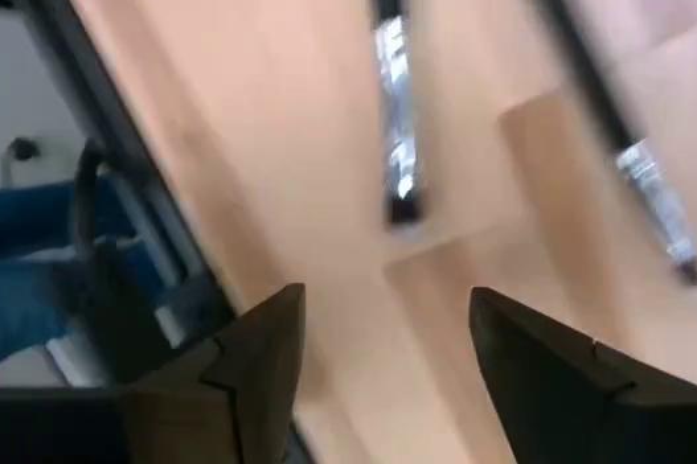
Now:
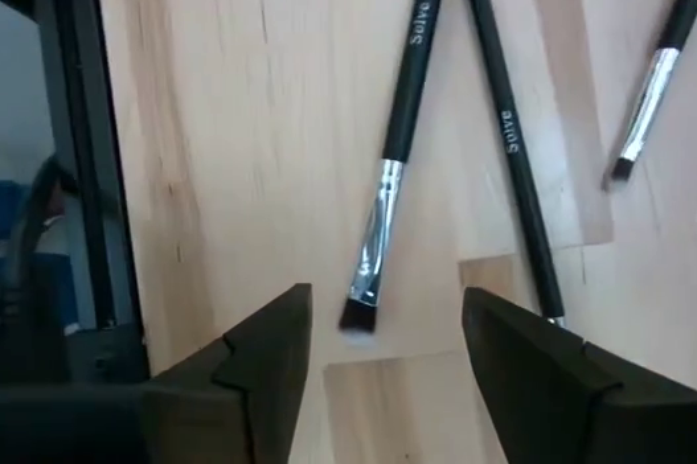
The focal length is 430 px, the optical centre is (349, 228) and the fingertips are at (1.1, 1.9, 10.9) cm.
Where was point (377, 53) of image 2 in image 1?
out of view
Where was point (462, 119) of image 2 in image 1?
out of view
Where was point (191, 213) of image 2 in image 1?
[215, 157]
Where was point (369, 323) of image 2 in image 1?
[416, 213]
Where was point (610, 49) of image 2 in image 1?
out of view
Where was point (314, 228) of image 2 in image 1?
[331, 134]
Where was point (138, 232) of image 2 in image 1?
[180, 186]
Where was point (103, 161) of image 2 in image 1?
[123, 131]
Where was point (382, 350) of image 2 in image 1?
[437, 235]
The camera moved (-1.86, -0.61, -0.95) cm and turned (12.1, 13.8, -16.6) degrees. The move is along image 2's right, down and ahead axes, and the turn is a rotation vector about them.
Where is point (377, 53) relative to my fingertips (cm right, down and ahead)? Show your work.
In image 1: out of view, so can't triangulate
Estimated depth ≈ 12.4 cm
Right of the camera = (x - centre x) · depth / focal length = (377 - 349) · 12.4 / 430 = 0.8 cm
Down from the camera = (y - centre y) · depth / focal length = (53 - 228) · 12.4 / 430 = -5.0 cm
From the fingertips = (right, down, depth) - fingertips = (0.8, -5.0, 12.4) - (1.1, 1.9, 10.9) = (-0.3, -6.9, 1.5) cm
Between the fingers? no
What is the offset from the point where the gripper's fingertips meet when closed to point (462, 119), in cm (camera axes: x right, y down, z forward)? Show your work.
In image 1: out of view, so can't triangulate
Estimated depth ≈ 12.2 cm
Right of the camera = (x - centre x) · depth / focal length = (462 - 349) · 12.2 / 430 = 3.2 cm
Down from the camera = (y - centre y) · depth / focal length = (119 - 228) · 12.2 / 430 = -3.1 cm
From the fingertips = (right, down, depth) - fingertips = (3.2, -3.1, 12.2) - (1.1, 1.9, 10.9) = (2.1, -5.0, 1.3) cm
Between the fingers? no
